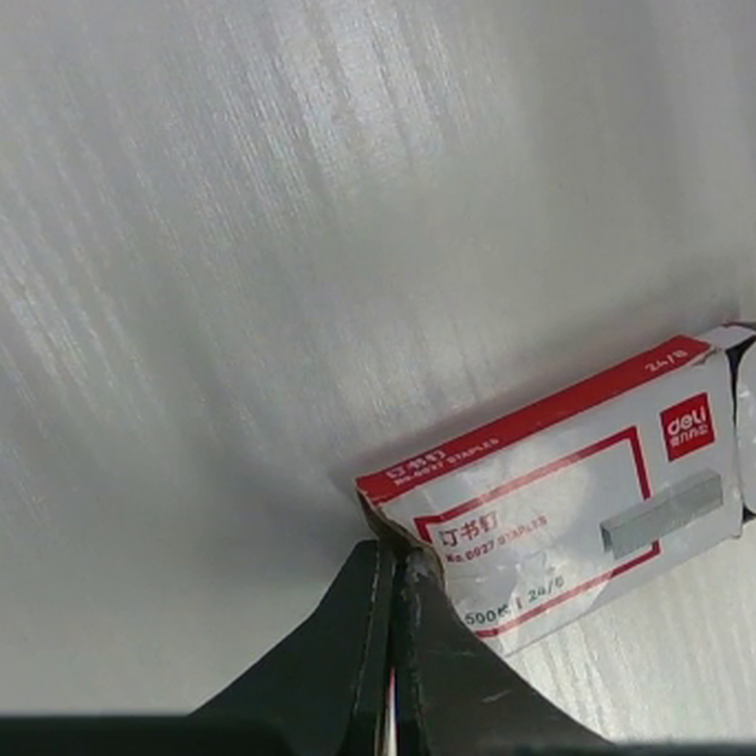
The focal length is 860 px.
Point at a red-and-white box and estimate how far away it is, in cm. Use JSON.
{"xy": [560, 503], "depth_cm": 14.4}
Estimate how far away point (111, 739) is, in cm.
3.4
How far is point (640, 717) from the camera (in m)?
0.19
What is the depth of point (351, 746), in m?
0.07
